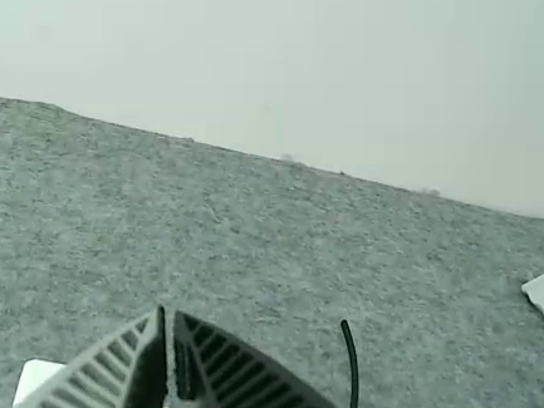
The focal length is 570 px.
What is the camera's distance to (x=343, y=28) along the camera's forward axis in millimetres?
398

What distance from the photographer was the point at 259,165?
43.8 centimetres

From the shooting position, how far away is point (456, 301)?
36.5cm

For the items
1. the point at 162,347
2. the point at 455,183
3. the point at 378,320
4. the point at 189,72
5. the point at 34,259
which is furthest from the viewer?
the point at 455,183

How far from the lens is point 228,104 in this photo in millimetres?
424

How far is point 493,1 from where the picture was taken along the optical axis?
39.5 cm

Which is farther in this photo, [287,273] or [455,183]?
[455,183]

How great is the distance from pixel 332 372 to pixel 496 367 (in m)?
0.103

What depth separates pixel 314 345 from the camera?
29.4 cm

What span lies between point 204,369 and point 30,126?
0.330 m

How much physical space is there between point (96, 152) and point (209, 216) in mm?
94

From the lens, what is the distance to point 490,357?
32.9 cm

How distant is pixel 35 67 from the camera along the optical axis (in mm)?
398

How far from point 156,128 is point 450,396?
0.895ft

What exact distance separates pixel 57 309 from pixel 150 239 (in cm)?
7.7

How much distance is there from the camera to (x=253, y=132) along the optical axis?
1.437 ft

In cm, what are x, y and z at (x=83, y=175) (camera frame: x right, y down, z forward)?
(-12.1, -1.9, 35.7)

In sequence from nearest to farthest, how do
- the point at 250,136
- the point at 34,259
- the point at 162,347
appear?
the point at 162,347 → the point at 34,259 → the point at 250,136

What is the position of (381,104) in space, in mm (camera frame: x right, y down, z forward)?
(80, -73, 432)

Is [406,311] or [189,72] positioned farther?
[189,72]

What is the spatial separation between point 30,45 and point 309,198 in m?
0.226

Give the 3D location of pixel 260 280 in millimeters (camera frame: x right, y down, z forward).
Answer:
(-6, 44, 324)

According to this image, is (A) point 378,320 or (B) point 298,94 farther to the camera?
(B) point 298,94
